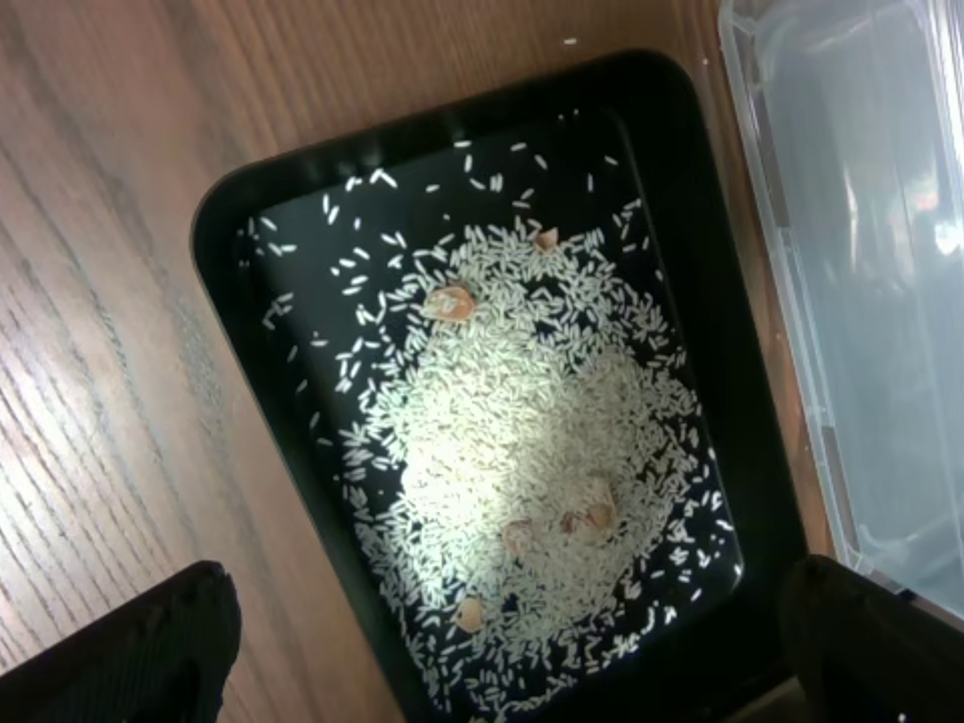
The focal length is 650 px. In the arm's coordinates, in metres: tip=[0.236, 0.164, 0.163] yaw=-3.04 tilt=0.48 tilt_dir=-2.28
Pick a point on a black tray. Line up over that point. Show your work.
Black tray: pixel (697, 669)
Going straight down, the gripper lands at: (350, 392)
Gap right in the picture ≈ 0.164 m
Gap up in the picture ≈ -0.146 m
Picture right, in the arm's axes = (cos(yaw), sin(yaw)) = (cos(-3.04), sin(-3.04)) = (-0.995, -0.101)
Picture up, in the arm's axes = (-sin(yaw), cos(yaw)) = (0.101, -0.995)
Move = gap right × picture right + gap up × picture up = 0.164 × (-0.995, -0.101) + (-0.146) × (0.101, -0.995) = (-0.178, 0.129) m
Target = tip + move = (0.236, 0.164) + (-0.178, 0.129) = (0.058, 0.293) m
Distance to move = √((-0.178)² + 0.129²) = 0.220 m
Lined up before the move (within 0.02 m)? 0.220 ≥ 0.02, so no
